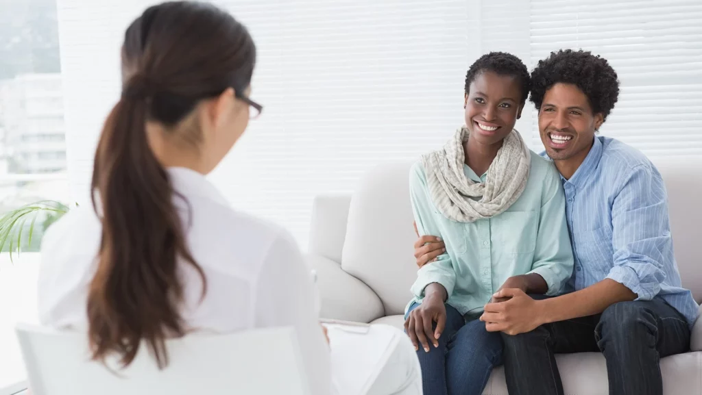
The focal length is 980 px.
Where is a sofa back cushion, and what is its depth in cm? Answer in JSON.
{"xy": [382, 235], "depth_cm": 281.8}
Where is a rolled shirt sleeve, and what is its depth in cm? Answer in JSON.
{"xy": [428, 228], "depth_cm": 257.5}
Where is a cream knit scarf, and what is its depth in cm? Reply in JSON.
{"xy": [465, 188], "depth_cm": 248.3}
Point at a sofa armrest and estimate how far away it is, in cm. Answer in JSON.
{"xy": [343, 293], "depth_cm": 270.3}
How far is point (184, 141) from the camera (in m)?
1.65
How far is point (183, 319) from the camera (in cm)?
157.4
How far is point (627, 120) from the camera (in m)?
3.21
